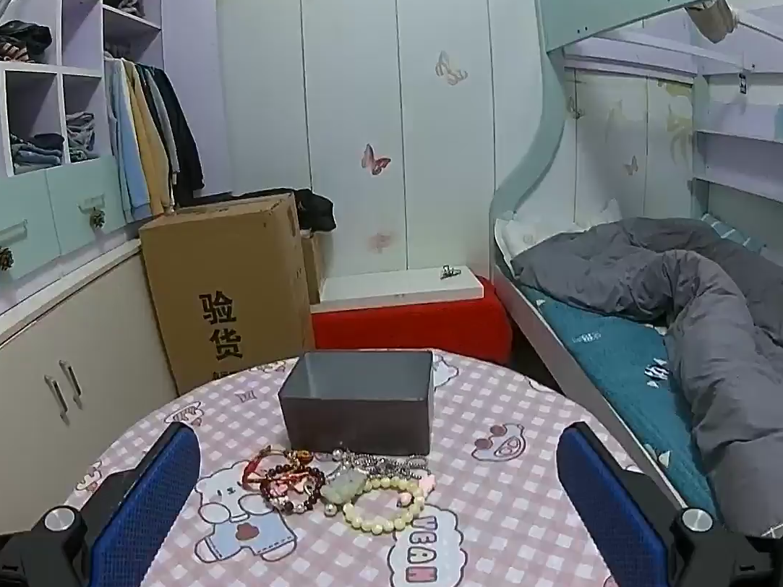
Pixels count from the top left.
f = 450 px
**Would the tall cardboard box seen at (223, 266) be cut away before the middle if you cropped the photo bit by bit from its right side?**
No

**If the tall cardboard box seen at (223, 266) were pushed to the left in the image, would it end up nearer the photo's centre?**
No

